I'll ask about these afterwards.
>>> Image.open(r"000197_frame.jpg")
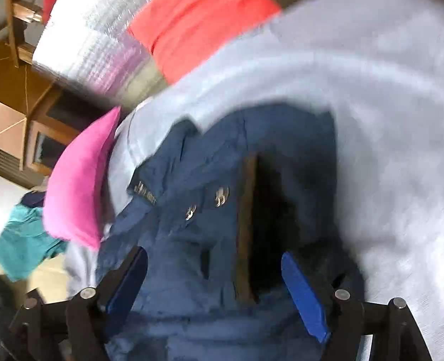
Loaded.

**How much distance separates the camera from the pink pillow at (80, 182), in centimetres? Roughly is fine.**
approx. 48 cm

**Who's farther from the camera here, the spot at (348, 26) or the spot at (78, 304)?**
the spot at (348, 26)

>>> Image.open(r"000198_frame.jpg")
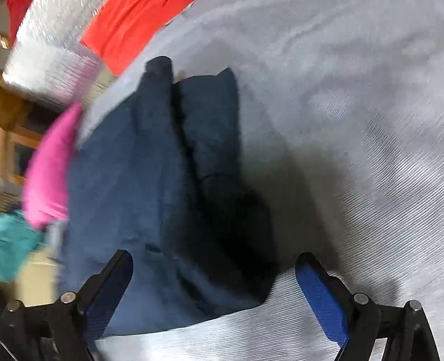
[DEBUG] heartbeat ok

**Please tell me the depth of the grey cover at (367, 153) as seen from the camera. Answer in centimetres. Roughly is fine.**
approx. 10 cm

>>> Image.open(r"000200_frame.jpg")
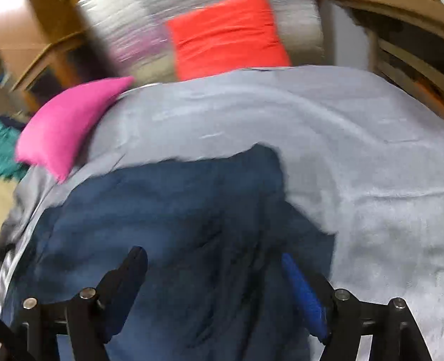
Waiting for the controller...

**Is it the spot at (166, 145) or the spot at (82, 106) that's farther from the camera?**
the spot at (82, 106)

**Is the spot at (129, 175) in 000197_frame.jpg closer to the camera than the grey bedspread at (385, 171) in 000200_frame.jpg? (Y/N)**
N

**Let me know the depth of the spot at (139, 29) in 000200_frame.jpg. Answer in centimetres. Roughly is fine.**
approx. 74 cm

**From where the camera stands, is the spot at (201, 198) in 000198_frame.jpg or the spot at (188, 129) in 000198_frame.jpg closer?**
the spot at (201, 198) in 000198_frame.jpg

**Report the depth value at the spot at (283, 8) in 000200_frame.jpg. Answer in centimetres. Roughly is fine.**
approx. 61 cm

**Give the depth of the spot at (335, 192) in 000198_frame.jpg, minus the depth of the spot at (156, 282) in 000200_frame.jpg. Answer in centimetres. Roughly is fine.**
-6 cm

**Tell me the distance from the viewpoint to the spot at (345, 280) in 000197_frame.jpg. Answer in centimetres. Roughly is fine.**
approx. 11 cm

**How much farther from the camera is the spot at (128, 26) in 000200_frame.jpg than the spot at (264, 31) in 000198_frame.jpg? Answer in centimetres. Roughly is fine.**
54 cm

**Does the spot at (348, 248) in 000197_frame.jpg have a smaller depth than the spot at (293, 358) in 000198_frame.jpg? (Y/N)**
N

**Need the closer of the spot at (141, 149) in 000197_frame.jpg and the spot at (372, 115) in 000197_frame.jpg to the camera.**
the spot at (372, 115) in 000197_frame.jpg

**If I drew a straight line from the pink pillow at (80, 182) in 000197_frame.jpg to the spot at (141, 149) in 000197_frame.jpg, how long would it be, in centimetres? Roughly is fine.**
approx. 19 cm

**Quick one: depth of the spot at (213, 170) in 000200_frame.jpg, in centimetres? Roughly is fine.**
approx. 24 cm

